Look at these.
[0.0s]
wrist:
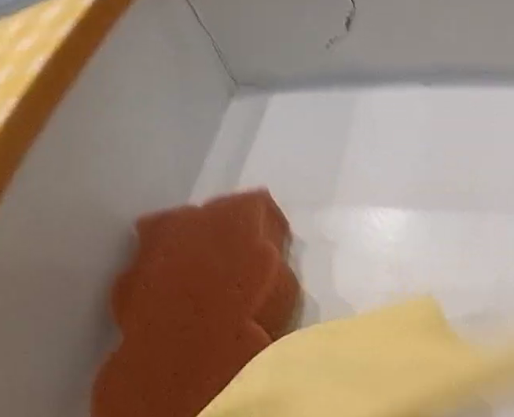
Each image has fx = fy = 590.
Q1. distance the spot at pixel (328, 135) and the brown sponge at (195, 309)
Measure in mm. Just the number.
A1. 123

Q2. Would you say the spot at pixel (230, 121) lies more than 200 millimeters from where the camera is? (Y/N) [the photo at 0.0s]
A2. Y

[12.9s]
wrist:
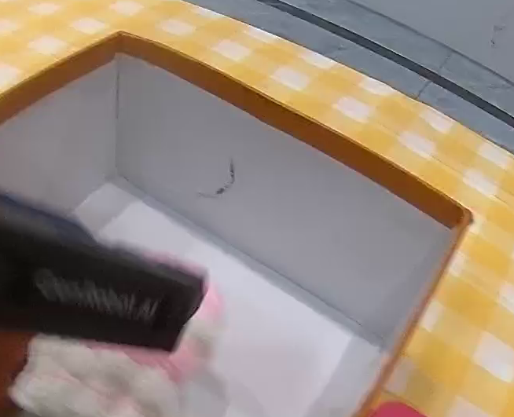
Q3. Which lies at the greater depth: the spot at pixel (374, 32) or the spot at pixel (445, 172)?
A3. spot at pixel (374, 32)

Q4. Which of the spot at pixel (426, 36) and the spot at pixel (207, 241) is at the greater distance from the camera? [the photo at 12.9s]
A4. spot at pixel (426, 36)

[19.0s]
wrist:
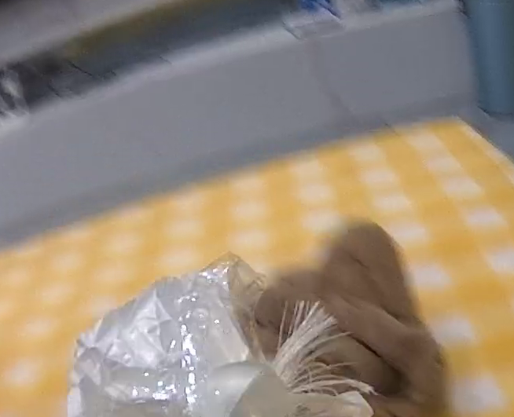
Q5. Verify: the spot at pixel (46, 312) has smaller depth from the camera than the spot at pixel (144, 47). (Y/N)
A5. Y

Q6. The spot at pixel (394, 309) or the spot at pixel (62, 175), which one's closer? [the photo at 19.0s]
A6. spot at pixel (394, 309)

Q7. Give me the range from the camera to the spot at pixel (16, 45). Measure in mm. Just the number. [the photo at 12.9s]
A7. 495

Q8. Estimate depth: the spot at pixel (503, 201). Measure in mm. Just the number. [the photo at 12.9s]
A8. 462

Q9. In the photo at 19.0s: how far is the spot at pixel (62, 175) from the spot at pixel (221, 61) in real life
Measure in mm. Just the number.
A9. 596

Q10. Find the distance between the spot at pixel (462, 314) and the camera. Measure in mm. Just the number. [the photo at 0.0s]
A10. 219

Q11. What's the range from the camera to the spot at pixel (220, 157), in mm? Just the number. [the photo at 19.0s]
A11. 1743

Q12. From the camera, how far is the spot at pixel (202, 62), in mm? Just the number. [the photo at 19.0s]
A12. 1634

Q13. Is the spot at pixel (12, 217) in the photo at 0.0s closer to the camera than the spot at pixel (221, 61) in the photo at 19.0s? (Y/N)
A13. Y

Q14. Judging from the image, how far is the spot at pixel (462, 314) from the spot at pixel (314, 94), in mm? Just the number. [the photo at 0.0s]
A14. 160

